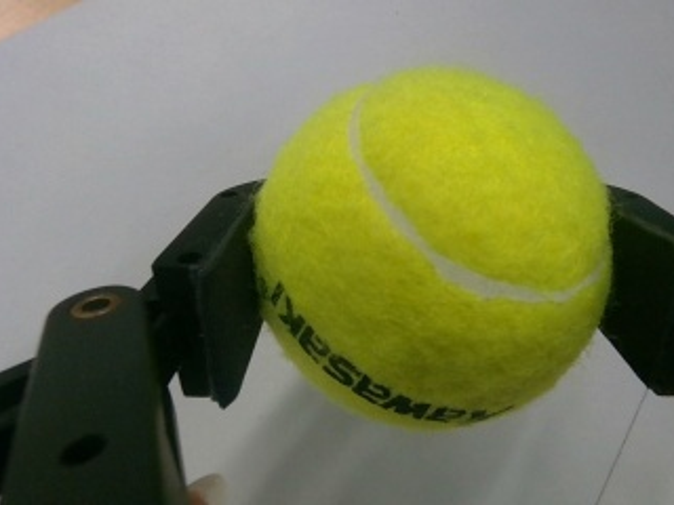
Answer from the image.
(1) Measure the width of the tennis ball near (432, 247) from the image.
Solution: 6.5 cm wide.
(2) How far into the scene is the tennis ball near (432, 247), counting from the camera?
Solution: It's roughly 6.9 cm from the lens.
